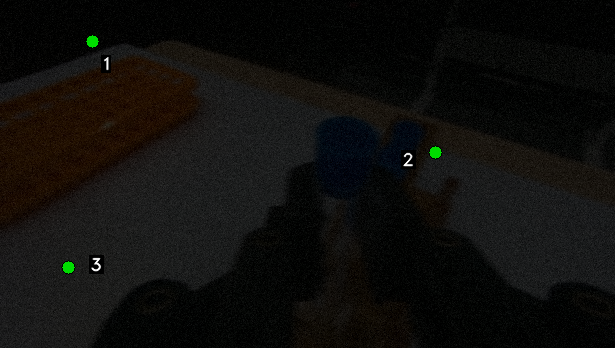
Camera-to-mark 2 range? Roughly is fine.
14 inches.
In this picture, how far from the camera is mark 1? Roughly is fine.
45 inches.
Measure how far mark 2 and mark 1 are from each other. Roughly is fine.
51 inches.
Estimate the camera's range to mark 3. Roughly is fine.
10 inches.
